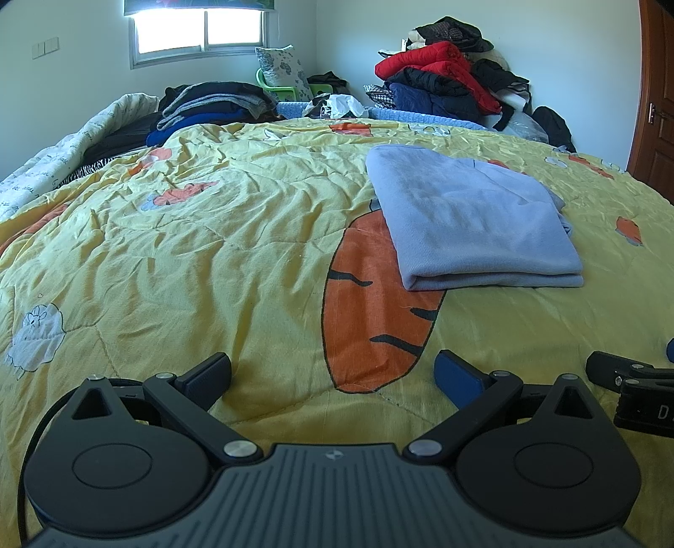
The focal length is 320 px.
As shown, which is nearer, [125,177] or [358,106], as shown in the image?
[125,177]

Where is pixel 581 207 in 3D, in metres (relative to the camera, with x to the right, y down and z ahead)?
(0.334, -0.097, 0.319)

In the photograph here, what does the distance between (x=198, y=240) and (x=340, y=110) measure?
71.2cm

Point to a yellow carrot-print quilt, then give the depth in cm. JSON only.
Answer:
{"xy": [236, 261], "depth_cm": 21.6}

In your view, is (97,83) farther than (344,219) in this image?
Yes

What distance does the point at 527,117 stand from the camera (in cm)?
136.1

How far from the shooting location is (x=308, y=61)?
2320mm

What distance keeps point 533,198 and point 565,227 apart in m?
0.06

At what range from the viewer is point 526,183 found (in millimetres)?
278

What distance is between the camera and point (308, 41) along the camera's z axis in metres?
2.23

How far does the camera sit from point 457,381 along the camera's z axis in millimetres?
116

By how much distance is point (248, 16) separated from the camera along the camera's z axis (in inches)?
68.43

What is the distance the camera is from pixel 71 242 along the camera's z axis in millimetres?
244

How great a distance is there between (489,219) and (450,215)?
0.132 feet

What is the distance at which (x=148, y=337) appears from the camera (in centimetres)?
15.8

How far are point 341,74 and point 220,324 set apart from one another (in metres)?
2.81

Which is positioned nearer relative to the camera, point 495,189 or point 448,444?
point 448,444

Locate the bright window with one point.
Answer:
[197,30]

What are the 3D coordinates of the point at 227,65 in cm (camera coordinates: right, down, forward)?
(-77.5, -156.0, 182.3)
